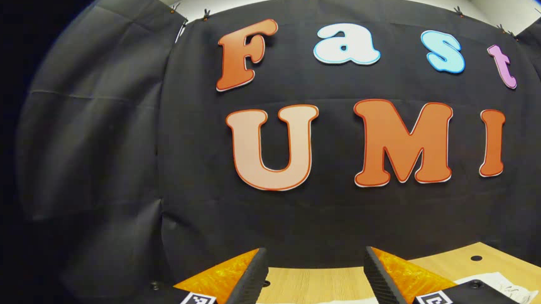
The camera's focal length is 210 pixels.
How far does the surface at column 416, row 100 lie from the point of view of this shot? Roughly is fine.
~52 cm
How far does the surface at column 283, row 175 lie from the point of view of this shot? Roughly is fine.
~67 cm
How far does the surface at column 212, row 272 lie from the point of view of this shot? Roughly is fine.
~10 cm
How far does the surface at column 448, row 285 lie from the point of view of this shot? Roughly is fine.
~5 cm
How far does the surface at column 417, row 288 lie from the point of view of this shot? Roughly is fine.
~6 cm
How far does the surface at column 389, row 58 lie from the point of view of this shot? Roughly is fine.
~55 cm
